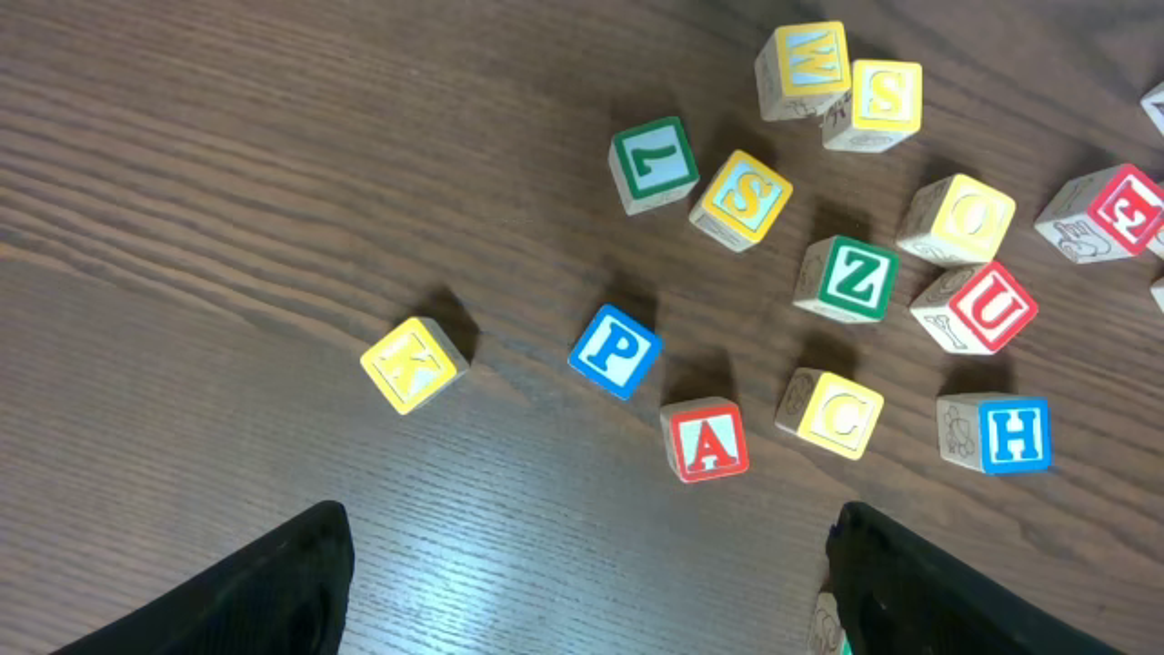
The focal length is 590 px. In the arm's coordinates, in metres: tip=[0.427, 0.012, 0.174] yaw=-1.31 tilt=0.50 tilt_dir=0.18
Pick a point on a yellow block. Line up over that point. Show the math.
Yellow block: pixel (410, 366)
Where the gripper would land: (566, 418)
Error right in the picture ≈ -0.065 m
Error up in the picture ≈ 0.024 m
Picture right, in the arm's axes = (cos(yaw), sin(yaw)) = (cos(-1.31), sin(-1.31)) = (0.258, -0.966)
Picture up, in the arm's axes = (-sin(yaw), cos(yaw)) = (0.966, 0.258)
Move = error right * picture right + error up * picture up = -0.065 * (0.258, -0.966) + 0.024 * (0.966, 0.258) = (0.006, 0.069) m
New position = tip + move = (0.427, 0.012) + (0.006, 0.069) = (0.433, 0.081) m
Distance to move = sqrt(0.006^2 + 0.069^2) = 0.069 m
Lined up already (within 0.02 m)? 0.069 >= 0.02, so no
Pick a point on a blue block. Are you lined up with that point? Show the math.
Blue block: pixel (1012, 419)
Where the gripper would land: (566, 418)
Error right in the picture ≈ 0.189 m
Error up in the picture ≈ 0.002 m
Picture right, in the arm's axes = (cos(yaw), sin(yaw)) = (cos(-1.31), sin(-1.31)) = (0.258, -0.966)
Picture up, in the arm's axes = (-sin(yaw), cos(yaw)) = (0.966, 0.258)
Move = error right * picture right + error up * picture up = 0.189 * (0.258, -0.966) + 0.002 * (0.966, 0.258) = (0.051, -0.182) m
New position = tip + move = (0.427, 0.012) + (0.051, -0.182) = (0.478, -0.170) m
Distance to move = sqrt(0.051^2 + (-0.182)^2) = 0.189 m
Lined up (within 0.02 m)? 0.189 >= 0.02, so no
